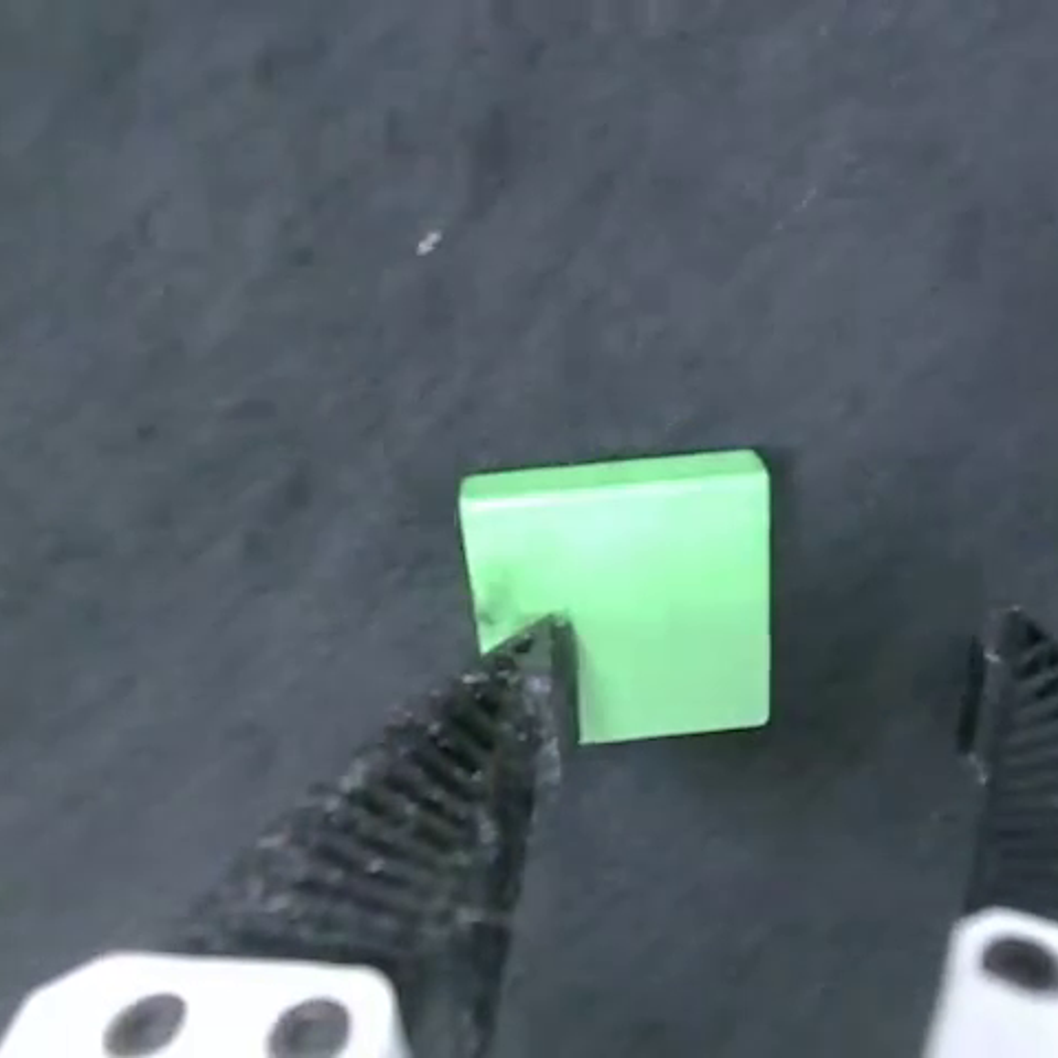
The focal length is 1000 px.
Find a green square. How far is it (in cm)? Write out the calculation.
Pixel: (624, 583)
Endpoints: (474, 614), (770, 586)
Size in pixels = sqrt((770 - 474)^2 + (614 - 586)^2) = 297 px
Physical size ≈ 3.5 cm
Distance = focal length * physical size / size in pixels = 1000 * 3.5 / 297 = 11.8 cm
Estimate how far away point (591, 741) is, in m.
0.13
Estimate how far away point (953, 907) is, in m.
0.15
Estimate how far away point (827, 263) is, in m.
0.12
